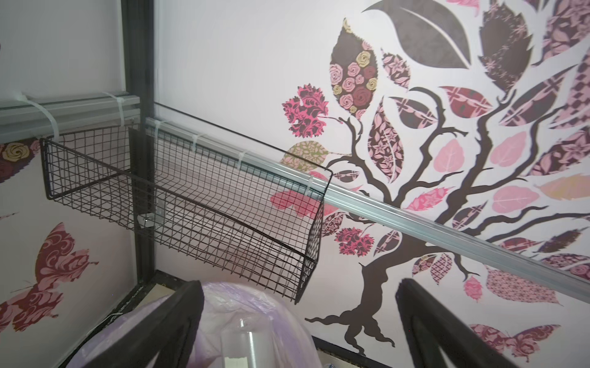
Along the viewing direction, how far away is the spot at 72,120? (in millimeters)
about 273 millimeters
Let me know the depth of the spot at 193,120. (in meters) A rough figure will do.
about 0.40 meters
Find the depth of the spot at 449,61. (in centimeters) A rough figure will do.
about 30 centimeters
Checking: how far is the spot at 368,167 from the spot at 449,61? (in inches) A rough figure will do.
about 7 inches
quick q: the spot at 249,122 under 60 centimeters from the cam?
yep
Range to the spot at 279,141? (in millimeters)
about 393 millimeters
